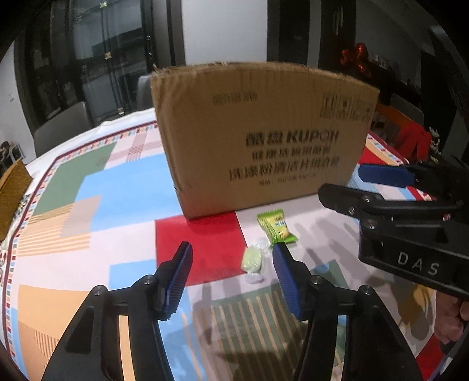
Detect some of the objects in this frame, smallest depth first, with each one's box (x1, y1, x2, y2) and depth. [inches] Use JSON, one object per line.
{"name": "brown cardboard box", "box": [151, 63, 379, 218], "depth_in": 5.4}
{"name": "green wrapped candy", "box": [241, 246, 262, 273], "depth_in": 6.3}
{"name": "red cloth", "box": [155, 212, 246, 286], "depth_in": 7.3}
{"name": "green snack packet", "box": [257, 209, 298, 244], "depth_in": 7.3}
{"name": "gray chair", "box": [137, 74, 153, 110], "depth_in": 26.4}

